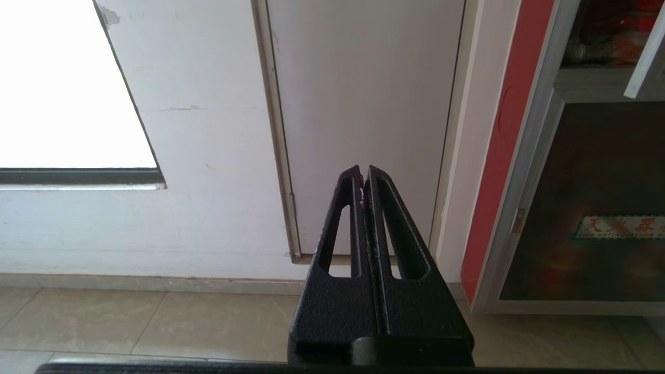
> What's nearer the camera in this picture, the surface at column 151, row 310 or the surface at column 397, row 95?
The surface at column 397, row 95.
> depth check: the surface at column 541, row 182 beyond the white door at column 364, row 104? True or false?
False.
> The surface at column 71, row 128 or the surface at column 573, row 35: which one is nearer the camera?
The surface at column 573, row 35.
> Not the pixel distance, the real one: how far is the surface at column 151, row 310 from the white door at column 364, row 104? A rough figure will do.
About 1.26 m.
> From the camera, how far is the surface at column 208, row 195? A rough figure will do.
About 1.23 m.
> how far away is the surface at column 541, row 182 from the surface at column 208, row 195
A rough figure will do.
About 1.05 m.
